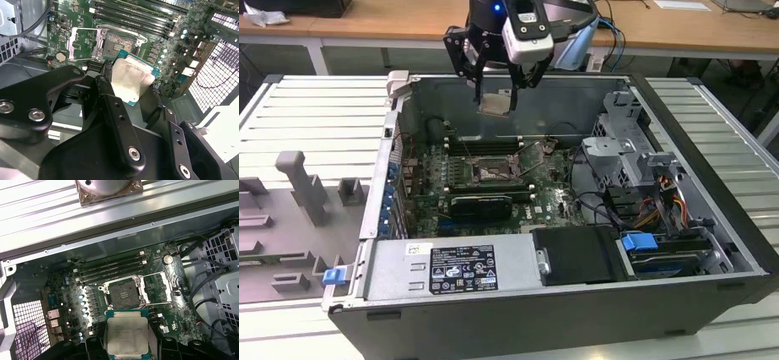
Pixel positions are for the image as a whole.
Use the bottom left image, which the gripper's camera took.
distance from the chip at [127, 335] to the socket at [122, 292]: 17.1 centimeters
the chip at [127, 335] vs the socket at [122, 292] nearer: the chip
depth at pixel [59, 286]: 33.1 centimeters
Distance (pixel [14, 320], pixel [59, 286]): 13.6 centimeters
pixel [14, 320] z distance from camera: 20.0 centimeters
